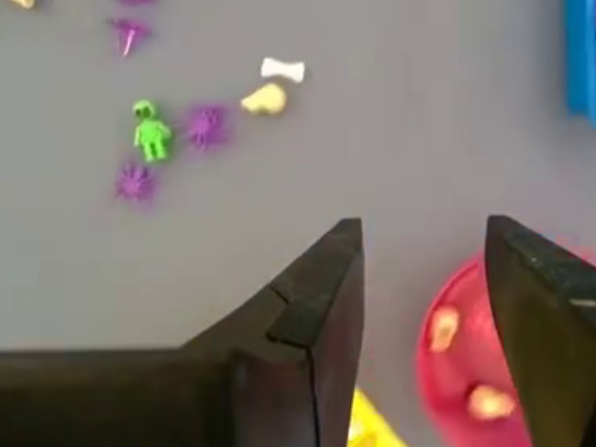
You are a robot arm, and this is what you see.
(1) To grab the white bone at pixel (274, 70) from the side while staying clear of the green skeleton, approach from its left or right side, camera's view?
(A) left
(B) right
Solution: (B) right
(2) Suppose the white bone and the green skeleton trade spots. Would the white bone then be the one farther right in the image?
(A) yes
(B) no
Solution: (B) no
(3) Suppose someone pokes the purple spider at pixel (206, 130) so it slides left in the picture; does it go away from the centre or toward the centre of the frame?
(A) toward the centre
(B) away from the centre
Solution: (B) away from the centre
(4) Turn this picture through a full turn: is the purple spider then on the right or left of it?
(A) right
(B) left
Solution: (B) left
